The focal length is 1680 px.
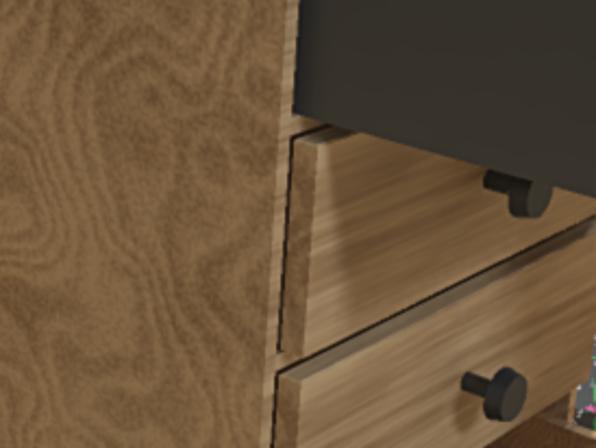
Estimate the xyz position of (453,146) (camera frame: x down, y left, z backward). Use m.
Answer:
(-0.029, -0.058, -0.634)

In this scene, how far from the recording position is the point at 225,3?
668mm

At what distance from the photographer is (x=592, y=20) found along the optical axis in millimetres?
586

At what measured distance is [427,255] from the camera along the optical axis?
76.5 centimetres

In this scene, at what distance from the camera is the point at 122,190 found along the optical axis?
730mm

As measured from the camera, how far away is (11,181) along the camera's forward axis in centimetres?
77.4

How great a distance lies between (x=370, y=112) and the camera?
0.65 metres

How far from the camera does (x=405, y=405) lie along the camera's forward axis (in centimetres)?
78.7

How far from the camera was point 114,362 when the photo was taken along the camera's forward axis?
761mm

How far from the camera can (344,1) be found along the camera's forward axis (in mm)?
648
